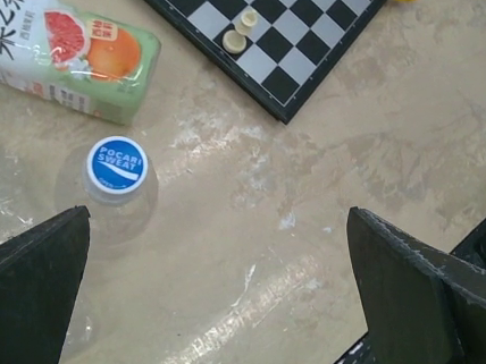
- Tell me if the fingertips are on the left or right side of the juice bottle as seen in the image.
= right
- Judging by depth from the camera, is the juice bottle farther or closer than the blue cap seen at (x=117, y=168)?
= farther
- Does the blue cap seen at (x=117, y=168) lie to the left of the gripper?
= Yep.
- In the image, to move the juice bottle to the blue cap seen at (x=117, y=168), is the direction down or up?
= down
